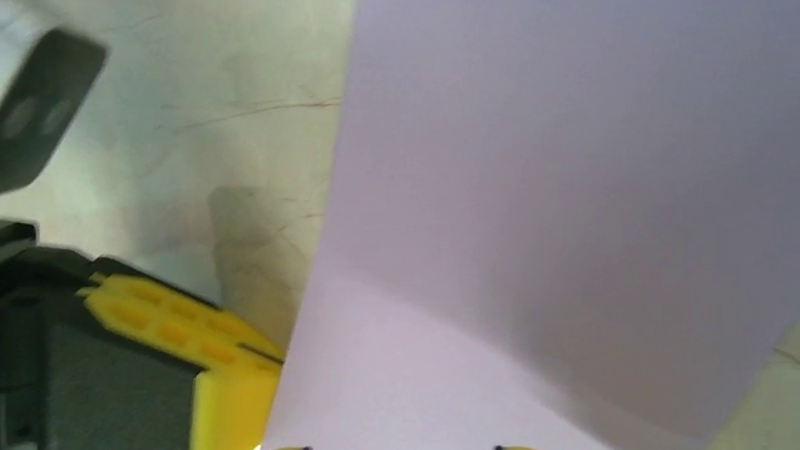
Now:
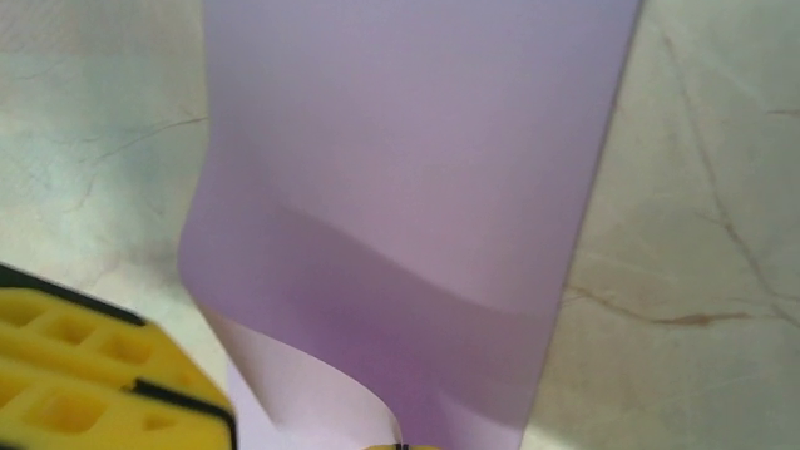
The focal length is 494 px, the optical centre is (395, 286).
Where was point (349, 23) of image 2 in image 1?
[556, 30]
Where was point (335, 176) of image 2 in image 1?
[495, 191]
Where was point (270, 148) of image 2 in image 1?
[415, 149]
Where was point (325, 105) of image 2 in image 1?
[501, 115]
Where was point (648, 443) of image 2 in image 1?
out of view
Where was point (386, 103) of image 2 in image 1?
[585, 124]
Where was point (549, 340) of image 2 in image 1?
[732, 400]
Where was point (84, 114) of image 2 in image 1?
[172, 78]
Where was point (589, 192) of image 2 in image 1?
out of view
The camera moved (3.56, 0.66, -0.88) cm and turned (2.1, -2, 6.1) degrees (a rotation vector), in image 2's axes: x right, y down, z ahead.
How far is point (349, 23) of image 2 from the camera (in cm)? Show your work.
Match in image 1: (556, 30)
Lens distortion: small
Without the rotation = (556, 30) rotated by (-2.1, 2, -6.1) degrees = (545, 34)
Disparity in x = 545 - 349 = 196 px
Pixels from centre = 545 - 395 = 150 px
Depth = (focal length * move right - pixels from centre * move ahead) / disparity = (494 * 3.56 - 150 * (-0.88)) / 196 = (1758.64 - (-132)) / 196 = 1890.64 / 196 = 9.6 cm
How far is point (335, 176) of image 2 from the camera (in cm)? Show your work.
Match in image 1: (495, 191)
Lens distortion: small
Without the rotation = (495, 191) rotated by (-2.1, 2, -6.1) degrees = (503, 198)
Disparity in x = 503 - 335 = 168 px
Pixels from centre = 503 - 395 = 108 px
Depth = (focal length * move right - pixels from centre * move ahead) / disparity = (494 * 3.56 - 108 * (-0.88)) / 168 = (1758.64 - (-95.04)) / 168 = 1853.68 / 168 = 11.0 cm
